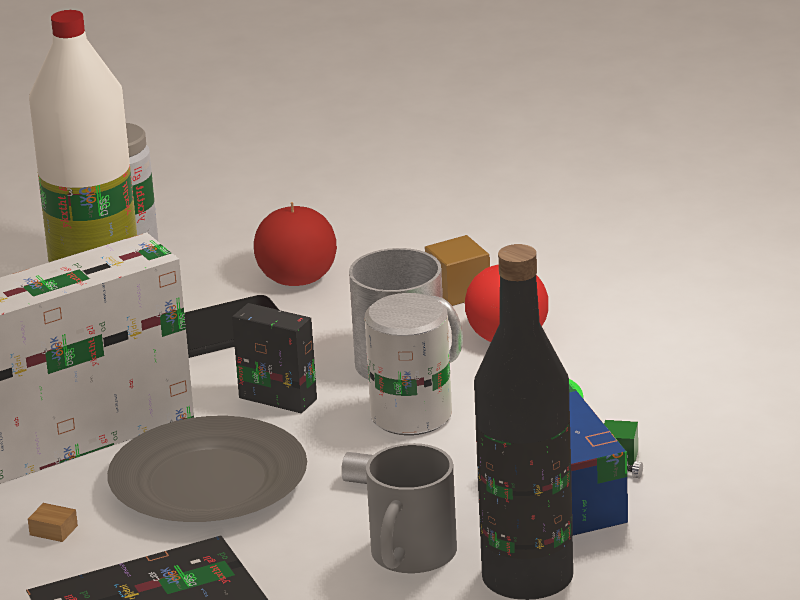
Comparing the block at column 458, row 265 and the bottle at column 523, row 445, the smaller distance from the camera belongs to the bottle.
The depth of the can at column 408, row 363 is 2.6 metres.
The distance from the camera to the plate at column 207, row 468 comes out to 2.6 metres.
